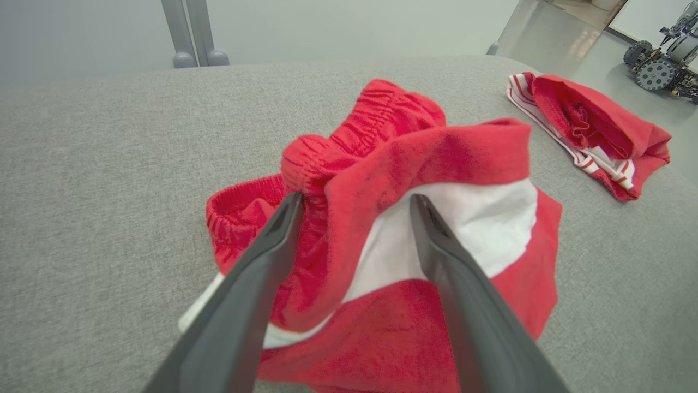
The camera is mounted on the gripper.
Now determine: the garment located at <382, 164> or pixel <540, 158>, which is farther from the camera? Looks like pixel <540, 158>.
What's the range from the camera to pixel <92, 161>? 17.9 cm, roughly.
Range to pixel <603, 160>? Depth: 28.5 cm.
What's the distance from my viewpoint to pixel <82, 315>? Its depth is about 12.3 cm.
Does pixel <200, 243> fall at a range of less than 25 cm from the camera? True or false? True.
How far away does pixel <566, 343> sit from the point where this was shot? It's roughly 16.5 cm from the lens.
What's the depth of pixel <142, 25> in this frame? Its depth is about 47.7 cm.
